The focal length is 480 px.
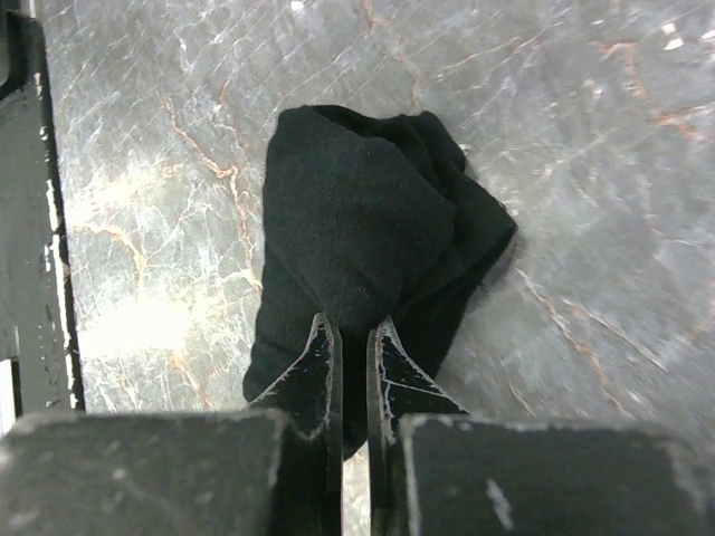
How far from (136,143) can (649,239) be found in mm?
234

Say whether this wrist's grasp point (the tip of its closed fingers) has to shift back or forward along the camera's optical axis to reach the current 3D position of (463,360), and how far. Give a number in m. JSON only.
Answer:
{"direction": "forward", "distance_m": 0.022}

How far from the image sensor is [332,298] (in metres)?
0.130

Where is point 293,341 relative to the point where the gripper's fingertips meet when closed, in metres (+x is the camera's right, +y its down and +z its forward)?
(-0.020, 0.005, 0.000)

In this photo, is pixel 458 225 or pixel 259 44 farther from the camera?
pixel 259 44

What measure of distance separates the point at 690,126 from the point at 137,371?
24.5 cm

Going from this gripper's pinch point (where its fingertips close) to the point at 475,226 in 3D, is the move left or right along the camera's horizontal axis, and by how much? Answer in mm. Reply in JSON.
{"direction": "right", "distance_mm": 38}

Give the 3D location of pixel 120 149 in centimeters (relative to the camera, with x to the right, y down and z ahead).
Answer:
(-12.4, -6.2, 25.2)

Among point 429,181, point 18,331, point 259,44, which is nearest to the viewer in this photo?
point 429,181

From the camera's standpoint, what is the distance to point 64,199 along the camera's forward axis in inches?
10.47

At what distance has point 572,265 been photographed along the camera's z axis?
16.1 cm

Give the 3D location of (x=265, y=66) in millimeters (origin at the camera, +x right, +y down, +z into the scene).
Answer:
(-42, -92, 220)

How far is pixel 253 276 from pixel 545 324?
120 millimetres

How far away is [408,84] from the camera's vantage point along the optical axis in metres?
0.192

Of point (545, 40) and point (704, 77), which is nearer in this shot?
point (704, 77)

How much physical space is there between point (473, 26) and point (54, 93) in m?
0.240

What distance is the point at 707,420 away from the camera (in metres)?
0.141

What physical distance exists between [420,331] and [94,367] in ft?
0.582

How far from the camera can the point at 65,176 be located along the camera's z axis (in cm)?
26.7

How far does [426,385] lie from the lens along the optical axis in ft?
0.295

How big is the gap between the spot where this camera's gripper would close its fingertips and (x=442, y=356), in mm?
39

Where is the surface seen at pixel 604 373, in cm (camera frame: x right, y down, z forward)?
(8.0, 3.4, 15.4)

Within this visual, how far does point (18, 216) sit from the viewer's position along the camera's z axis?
278 mm

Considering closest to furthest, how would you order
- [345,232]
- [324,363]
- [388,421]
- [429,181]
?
[388,421] < [324,363] < [345,232] < [429,181]

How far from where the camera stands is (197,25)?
24.0cm

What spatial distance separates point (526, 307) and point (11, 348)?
0.889 ft

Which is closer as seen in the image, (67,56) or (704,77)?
(704,77)
